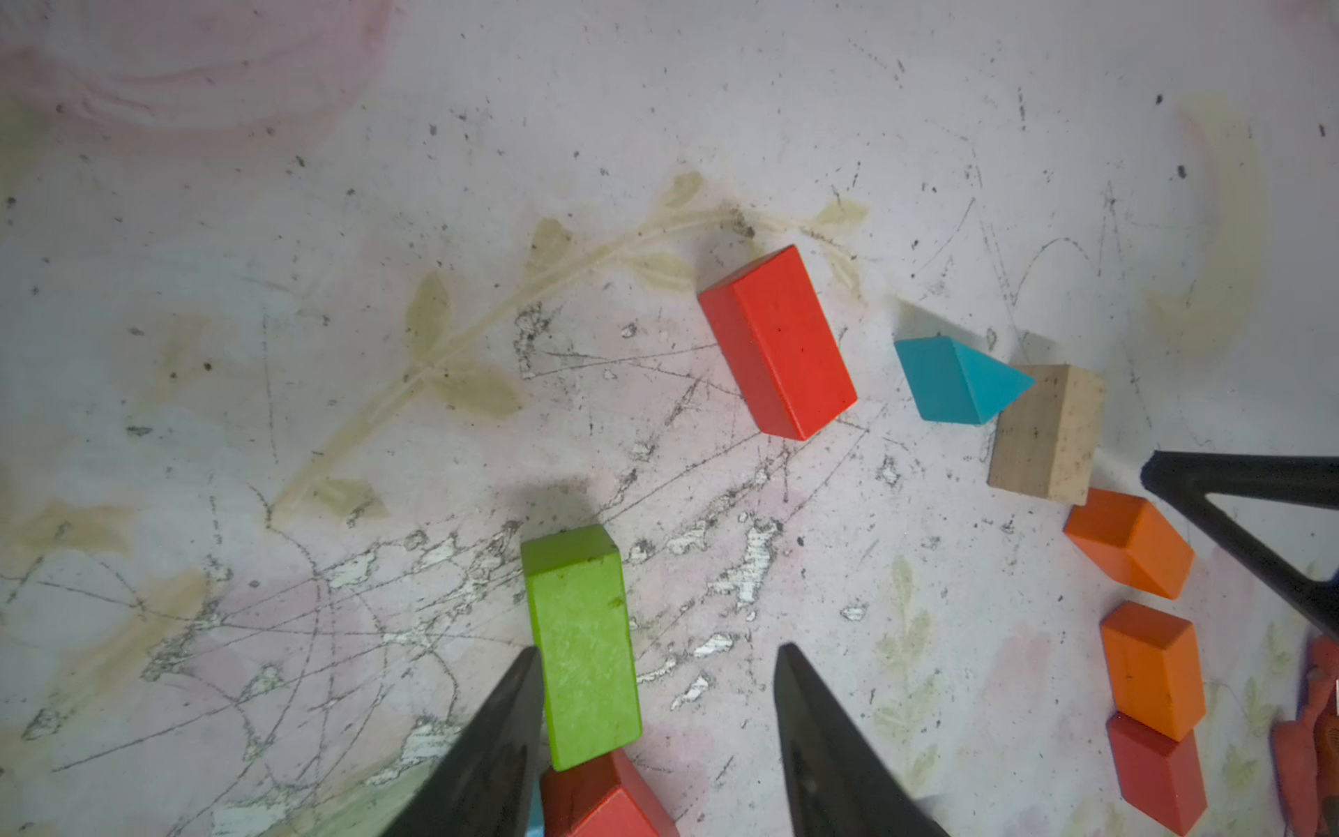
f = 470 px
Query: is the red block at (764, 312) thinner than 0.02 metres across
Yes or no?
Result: no
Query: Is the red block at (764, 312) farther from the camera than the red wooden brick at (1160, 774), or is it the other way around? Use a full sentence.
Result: From the camera's viewpoint, the farther of the red block at (764, 312) and the red wooden brick at (1160, 774) is the red wooden brick.
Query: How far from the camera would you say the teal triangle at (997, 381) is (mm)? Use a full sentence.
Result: In this image, the depth of the teal triangle at (997, 381) is roughly 201 millimetres.
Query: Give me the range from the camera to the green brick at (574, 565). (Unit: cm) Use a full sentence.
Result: The distance from the camera to the green brick at (574, 565) is 14.4 centimetres.
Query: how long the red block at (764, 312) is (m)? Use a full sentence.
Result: From one end to the other, the red block at (764, 312) is roughly 0.061 metres.
